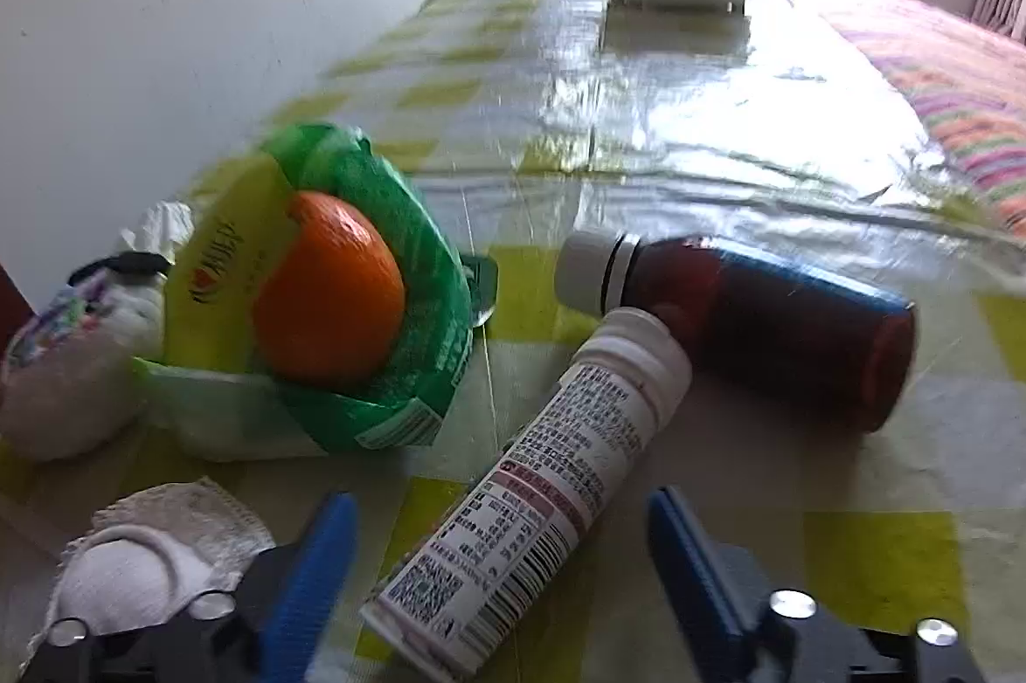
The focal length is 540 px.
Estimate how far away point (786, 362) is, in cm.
12.7
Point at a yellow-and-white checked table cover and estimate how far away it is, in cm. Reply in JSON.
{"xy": [890, 546], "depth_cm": 11.4}
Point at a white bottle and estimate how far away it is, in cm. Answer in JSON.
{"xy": [523, 502], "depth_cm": 11.1}
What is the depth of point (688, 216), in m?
0.223
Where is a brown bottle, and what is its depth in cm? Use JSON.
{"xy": [786, 327], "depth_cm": 12.5}
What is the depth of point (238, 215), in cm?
16.6
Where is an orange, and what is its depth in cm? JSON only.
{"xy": [331, 301], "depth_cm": 13.5}
